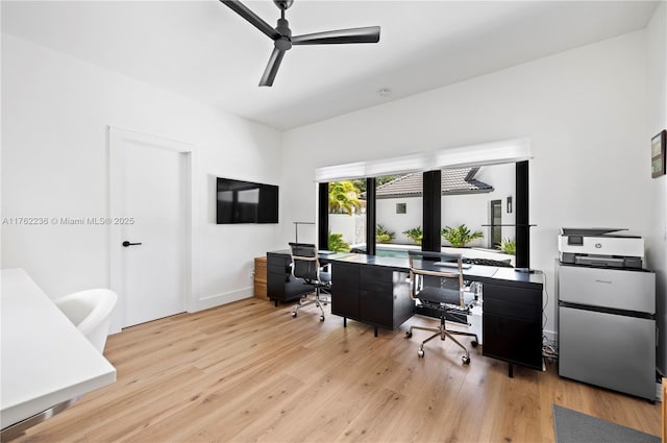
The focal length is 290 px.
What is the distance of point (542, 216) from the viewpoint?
2.75 metres

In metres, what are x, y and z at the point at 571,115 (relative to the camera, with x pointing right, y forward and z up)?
(2.18, 2.61, 0.97)

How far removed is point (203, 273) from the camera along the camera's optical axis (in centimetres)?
385

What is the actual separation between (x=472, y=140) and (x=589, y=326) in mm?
1997

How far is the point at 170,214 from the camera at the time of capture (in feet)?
12.0

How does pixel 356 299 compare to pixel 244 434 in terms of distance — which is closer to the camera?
pixel 244 434

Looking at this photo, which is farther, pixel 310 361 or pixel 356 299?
pixel 356 299

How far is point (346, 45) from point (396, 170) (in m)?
1.58

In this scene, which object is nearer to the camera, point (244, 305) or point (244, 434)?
point (244, 434)

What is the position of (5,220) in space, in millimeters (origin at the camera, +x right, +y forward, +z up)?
(-2784, 2424, 9)

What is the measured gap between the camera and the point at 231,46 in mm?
2562

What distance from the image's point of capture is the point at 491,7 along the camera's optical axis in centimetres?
210

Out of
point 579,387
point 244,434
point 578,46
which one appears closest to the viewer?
point 244,434

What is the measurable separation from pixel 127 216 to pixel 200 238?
861 millimetres

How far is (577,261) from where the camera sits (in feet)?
7.20

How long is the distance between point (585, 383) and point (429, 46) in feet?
9.80

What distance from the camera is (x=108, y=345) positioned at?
280 centimetres

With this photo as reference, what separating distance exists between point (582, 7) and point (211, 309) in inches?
189

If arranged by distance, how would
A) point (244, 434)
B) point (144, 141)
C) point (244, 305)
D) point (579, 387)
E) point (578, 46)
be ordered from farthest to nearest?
point (244, 305) → point (144, 141) → point (578, 46) → point (579, 387) → point (244, 434)

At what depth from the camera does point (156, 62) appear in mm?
2826

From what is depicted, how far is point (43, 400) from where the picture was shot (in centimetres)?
60

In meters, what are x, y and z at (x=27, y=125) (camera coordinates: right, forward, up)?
(-2.71, 2.53, 0.85)

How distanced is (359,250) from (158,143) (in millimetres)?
2941
